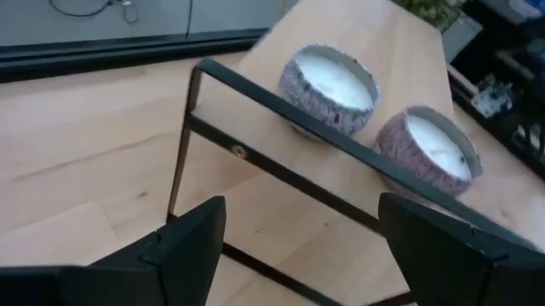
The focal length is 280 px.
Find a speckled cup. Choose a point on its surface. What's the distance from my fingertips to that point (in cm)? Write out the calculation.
Where the fingertips would meet: pixel (300, 203), depth ~ 11.0 cm
Speckled cup: pixel (345, 118), depth ~ 15.2 cm
Forward = object depth - fingertip depth = 15.2 - 11.0 = 4.2 cm
Right of the fingertips ~ 2.9 cm
Down from the fingertips ~ -4.0 cm
Total distance = sqrt(forward**2 + right**2 + down**2) = sqrt(4.2**2 + 2.9**2 + (-4.0)**2) = 6.5 cm
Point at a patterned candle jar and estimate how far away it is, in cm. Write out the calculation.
Location: (328, 85)
Edge pixels: (289, 61), (372, 110)
Span in pixels = sqrt((372 - 289)**2 + (110 - 61)**2) = 96 px
True span ~ 5.5 cm
Distance from the camera = focal length * true span / span in pixels = 280 * 5.5 / 96 = 16.0 cm
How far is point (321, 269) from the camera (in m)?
0.292
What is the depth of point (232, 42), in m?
0.441
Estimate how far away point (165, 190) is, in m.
0.280
